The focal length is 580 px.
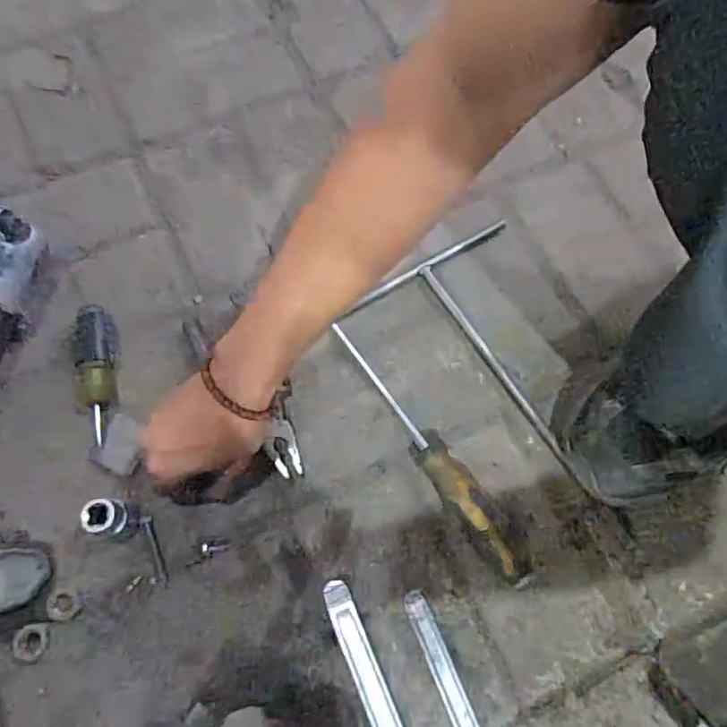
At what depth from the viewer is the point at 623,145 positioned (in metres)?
0.584

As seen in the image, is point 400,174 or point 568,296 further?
point 568,296

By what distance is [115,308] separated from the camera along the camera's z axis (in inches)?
22.15

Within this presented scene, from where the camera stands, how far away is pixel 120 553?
1.540 feet

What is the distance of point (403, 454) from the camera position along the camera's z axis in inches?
19.59

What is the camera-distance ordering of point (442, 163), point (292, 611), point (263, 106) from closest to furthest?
point (442, 163)
point (292, 611)
point (263, 106)

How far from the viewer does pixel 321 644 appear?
0.443 m

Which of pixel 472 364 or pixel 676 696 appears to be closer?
pixel 676 696

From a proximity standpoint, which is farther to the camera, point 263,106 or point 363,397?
point 263,106

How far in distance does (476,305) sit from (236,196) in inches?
10.67

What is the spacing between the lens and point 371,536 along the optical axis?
47.6 cm

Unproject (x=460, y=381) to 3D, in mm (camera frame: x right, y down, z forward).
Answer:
(88, 17, 528)

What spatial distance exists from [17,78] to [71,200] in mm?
184

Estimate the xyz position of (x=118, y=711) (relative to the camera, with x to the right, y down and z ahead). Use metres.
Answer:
(-0.180, 0.256, 0.427)

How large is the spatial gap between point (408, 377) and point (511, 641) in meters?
0.230

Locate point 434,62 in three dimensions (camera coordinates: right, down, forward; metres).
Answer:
(0.085, -0.360, 0.694)

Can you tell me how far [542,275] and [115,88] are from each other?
1.666 feet

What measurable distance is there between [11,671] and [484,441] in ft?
1.340

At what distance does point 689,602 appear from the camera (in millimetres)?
453

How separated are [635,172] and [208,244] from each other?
439mm

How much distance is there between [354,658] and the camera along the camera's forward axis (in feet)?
1.434

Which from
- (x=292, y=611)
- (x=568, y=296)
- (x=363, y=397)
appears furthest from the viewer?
(x=568, y=296)

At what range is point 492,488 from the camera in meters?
0.496
